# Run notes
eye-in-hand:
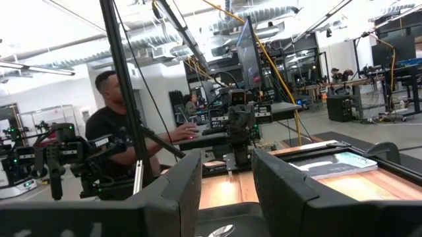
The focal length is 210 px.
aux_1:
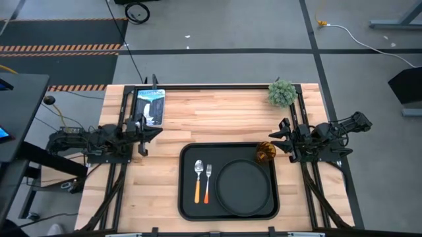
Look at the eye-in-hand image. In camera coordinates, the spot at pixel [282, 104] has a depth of 1.4 metres.
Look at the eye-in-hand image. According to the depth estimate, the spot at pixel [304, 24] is 5.5 metres from the camera.
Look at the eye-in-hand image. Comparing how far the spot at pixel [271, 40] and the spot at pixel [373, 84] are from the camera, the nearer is the spot at pixel [373, 84].
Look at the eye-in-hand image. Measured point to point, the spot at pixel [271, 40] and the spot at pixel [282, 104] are 4.8 metres apart.
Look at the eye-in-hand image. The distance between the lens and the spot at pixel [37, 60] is 4.9 metres.
